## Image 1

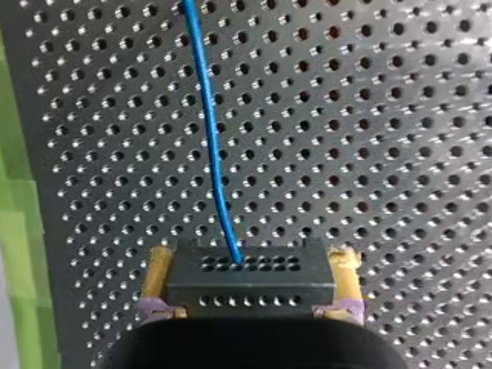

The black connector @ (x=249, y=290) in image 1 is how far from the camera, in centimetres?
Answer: approximately 11.5 cm
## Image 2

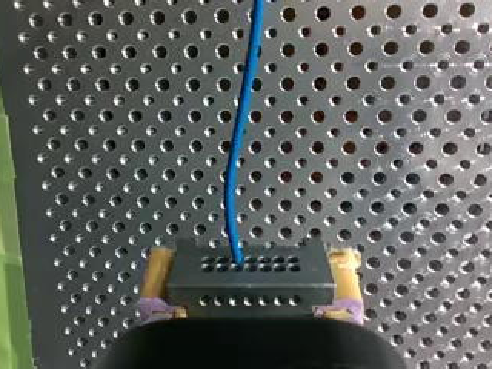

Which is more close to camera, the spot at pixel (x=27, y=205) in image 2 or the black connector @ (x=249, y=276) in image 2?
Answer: the black connector @ (x=249, y=276) in image 2
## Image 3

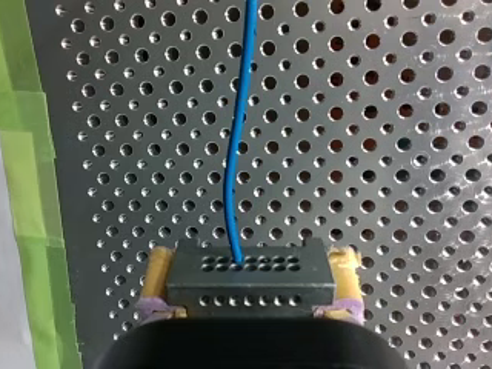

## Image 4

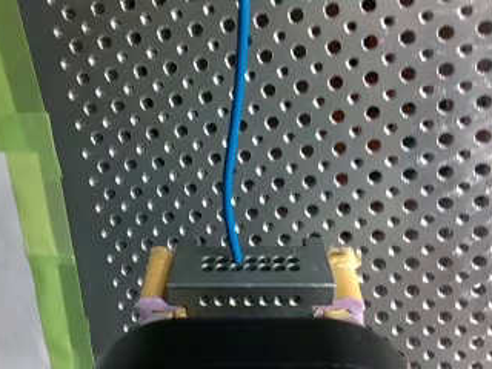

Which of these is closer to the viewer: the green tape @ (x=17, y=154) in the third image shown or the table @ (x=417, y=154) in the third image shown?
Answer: the table
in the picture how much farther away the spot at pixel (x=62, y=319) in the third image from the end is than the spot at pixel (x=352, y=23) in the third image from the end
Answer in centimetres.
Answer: approximately 8.8 cm
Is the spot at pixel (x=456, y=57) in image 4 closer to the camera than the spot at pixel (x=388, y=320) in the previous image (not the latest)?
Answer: yes
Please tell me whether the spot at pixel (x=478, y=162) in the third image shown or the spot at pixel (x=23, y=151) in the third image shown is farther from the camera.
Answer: the spot at pixel (x=23, y=151) in the third image shown
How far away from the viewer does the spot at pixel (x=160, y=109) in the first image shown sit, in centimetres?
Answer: approximately 33.5 cm
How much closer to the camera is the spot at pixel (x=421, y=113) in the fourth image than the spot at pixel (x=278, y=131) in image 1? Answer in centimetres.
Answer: 5.6 cm
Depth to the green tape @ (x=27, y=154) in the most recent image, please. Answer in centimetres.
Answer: approximately 33.0 cm
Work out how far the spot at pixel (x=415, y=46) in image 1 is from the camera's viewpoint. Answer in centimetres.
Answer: approximately 30.0 cm
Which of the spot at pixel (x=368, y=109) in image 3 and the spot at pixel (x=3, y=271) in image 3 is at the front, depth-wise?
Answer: the spot at pixel (x=368, y=109) in image 3
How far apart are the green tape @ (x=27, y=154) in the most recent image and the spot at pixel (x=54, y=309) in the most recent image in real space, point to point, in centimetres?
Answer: approximately 12.6 cm
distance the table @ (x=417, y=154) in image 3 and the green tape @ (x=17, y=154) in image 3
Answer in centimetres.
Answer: approximately 27.2 cm
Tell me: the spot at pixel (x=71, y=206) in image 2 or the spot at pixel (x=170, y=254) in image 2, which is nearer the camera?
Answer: the spot at pixel (x=170, y=254) in image 2
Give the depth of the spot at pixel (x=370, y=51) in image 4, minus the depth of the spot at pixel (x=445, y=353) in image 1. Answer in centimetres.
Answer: -9.4 cm
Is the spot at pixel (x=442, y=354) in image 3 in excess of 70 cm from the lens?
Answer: no
